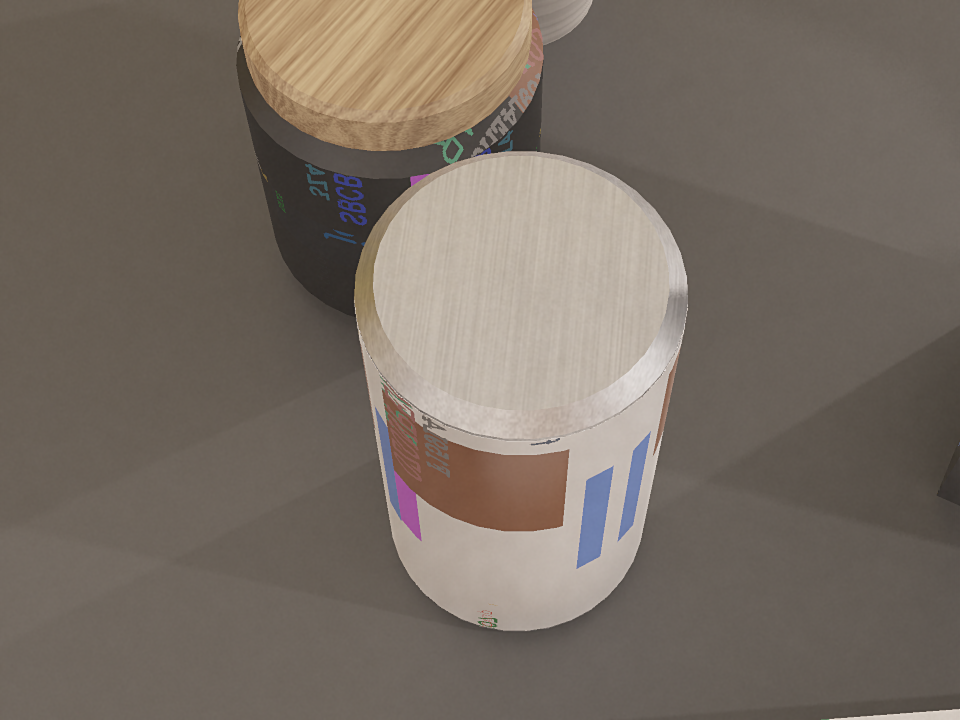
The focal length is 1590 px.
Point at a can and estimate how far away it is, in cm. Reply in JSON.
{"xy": [519, 380], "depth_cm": 29.9}
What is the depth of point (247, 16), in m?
0.374
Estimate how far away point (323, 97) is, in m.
0.363
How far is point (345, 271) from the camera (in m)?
0.419
